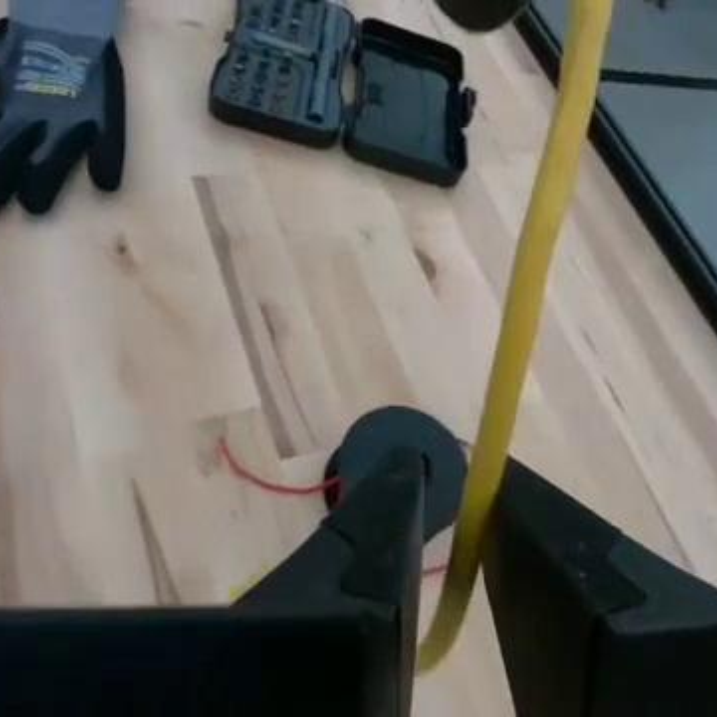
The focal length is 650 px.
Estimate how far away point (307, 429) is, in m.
0.343
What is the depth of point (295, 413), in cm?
34.5
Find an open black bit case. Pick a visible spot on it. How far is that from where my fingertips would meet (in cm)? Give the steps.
Where the fingertips would meet: at (453, 473), depth ~ 10.9 cm
Open black bit case: at (339, 80), depth ~ 47.3 cm
Ahead = object depth - fingertip depth = 47.3 - 10.9 = 36.4 cm
Right of the fingertips ~ -4.8 cm
Down from the fingertips ~ -22.6 cm
Total distance = sqrt(ahead**2 + right**2 + down**2) = sqrt(36.4**2 + (-4.8)**2 + (-22.6)**2) = 43.1 cm
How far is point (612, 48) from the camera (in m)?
2.401
